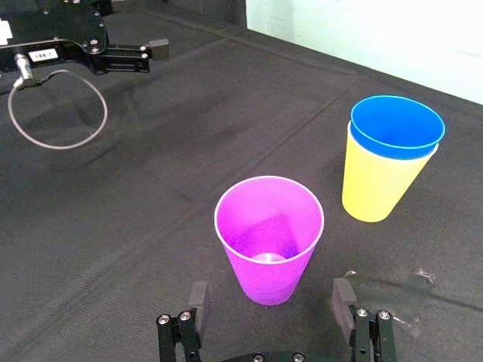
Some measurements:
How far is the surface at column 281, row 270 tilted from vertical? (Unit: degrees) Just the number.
8
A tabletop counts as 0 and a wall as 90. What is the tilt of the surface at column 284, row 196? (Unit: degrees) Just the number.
85
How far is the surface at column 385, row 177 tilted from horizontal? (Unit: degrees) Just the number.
83
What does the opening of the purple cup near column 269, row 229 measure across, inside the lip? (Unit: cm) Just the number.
6.0
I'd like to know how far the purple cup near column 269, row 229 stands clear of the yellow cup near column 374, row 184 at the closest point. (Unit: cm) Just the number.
5.5
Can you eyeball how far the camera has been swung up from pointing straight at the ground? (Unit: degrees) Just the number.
44
